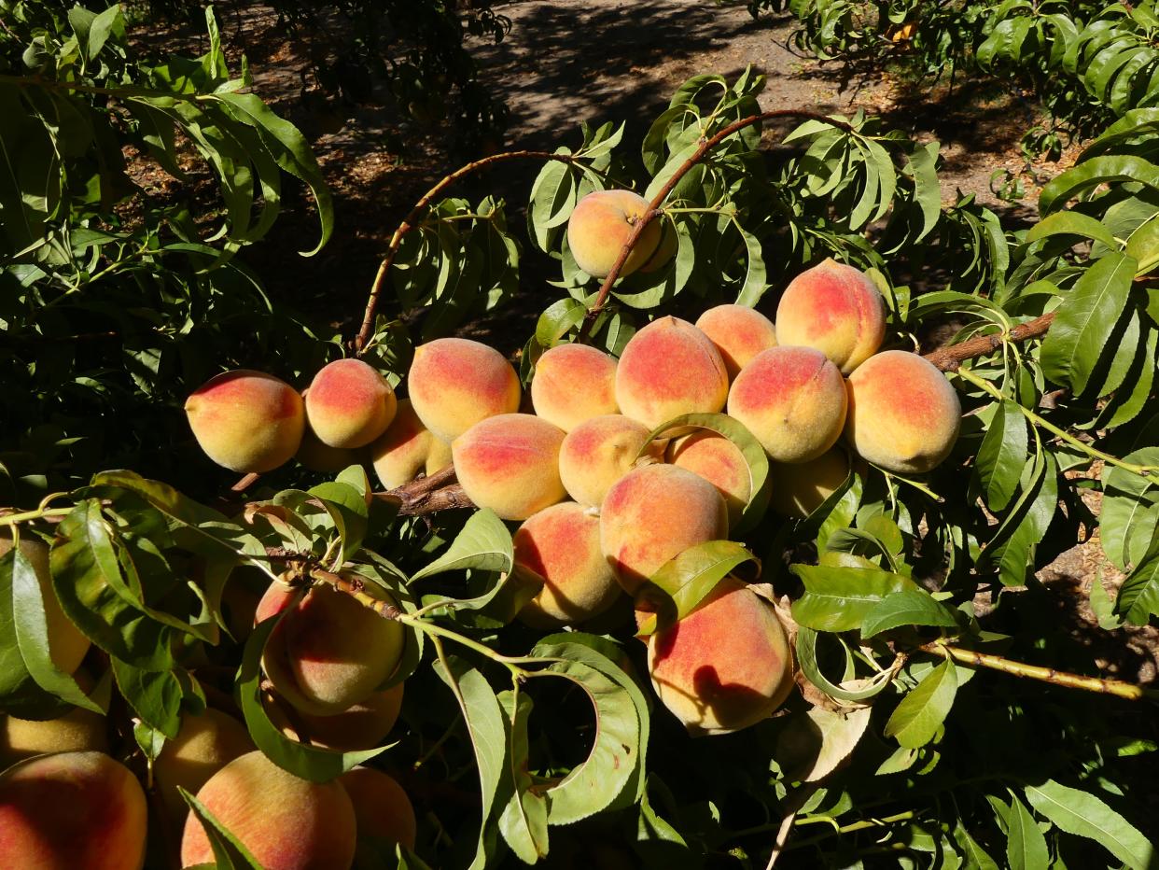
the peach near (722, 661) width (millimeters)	71
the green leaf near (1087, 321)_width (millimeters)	33
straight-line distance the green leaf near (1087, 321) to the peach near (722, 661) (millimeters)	281
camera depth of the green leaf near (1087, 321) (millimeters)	565
